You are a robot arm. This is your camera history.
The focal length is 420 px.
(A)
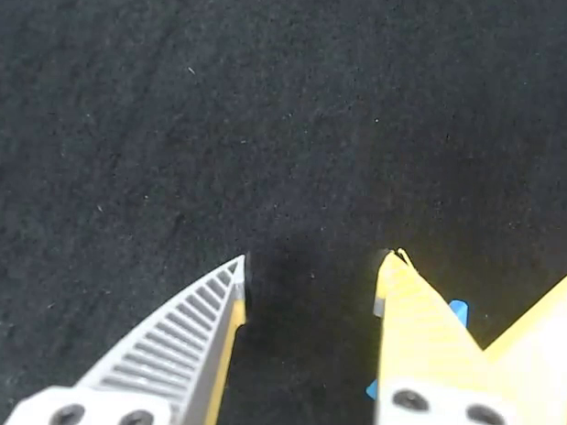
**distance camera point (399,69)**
approx. 0.158 m

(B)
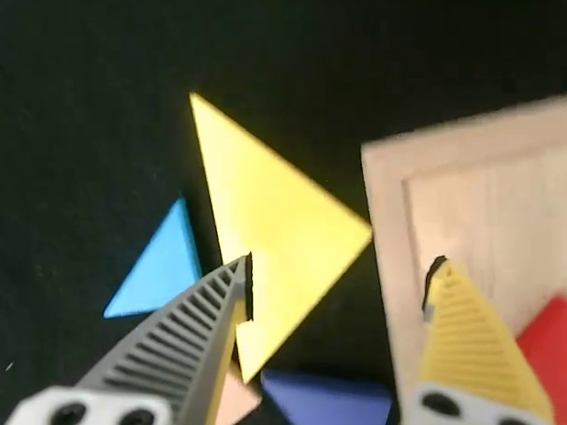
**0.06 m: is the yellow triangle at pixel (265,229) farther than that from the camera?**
yes

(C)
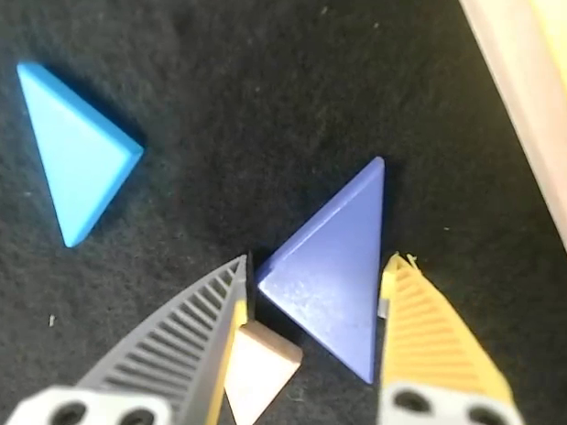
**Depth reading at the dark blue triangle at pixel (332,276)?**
approx. 0.106 m

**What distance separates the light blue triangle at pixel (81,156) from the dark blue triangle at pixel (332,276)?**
approx. 0.068 m

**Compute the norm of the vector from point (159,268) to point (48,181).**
approx. 0.038 m

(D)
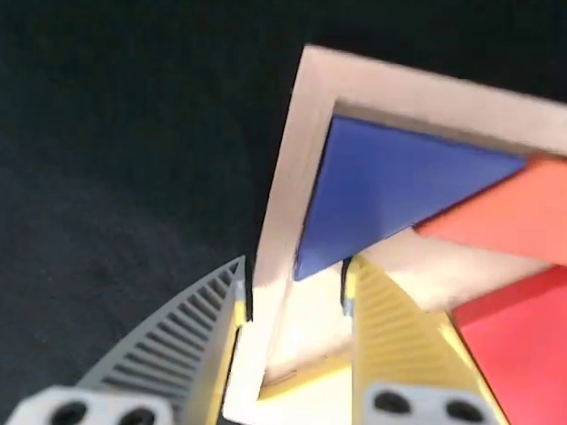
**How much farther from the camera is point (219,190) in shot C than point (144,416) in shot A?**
0.039 m

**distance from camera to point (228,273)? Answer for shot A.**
approx. 0.118 m

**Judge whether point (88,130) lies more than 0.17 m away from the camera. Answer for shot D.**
no

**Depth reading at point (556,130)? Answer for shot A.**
approx. 0.167 m

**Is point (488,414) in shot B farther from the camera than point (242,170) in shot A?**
no

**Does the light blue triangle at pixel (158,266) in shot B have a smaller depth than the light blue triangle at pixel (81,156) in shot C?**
no

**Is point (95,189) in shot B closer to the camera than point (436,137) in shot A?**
yes

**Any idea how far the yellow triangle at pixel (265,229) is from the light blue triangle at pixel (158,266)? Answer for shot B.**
approx. 0.038 m

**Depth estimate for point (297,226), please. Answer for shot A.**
approx. 0.147 m

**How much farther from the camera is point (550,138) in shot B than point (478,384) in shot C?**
0.047 m

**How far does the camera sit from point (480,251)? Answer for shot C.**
approx. 0.112 m

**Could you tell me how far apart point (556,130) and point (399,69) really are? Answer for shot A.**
approx. 0.068 m

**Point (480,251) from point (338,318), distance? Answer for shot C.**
approx. 0.041 m

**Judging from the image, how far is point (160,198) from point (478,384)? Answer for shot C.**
approx. 0.085 m

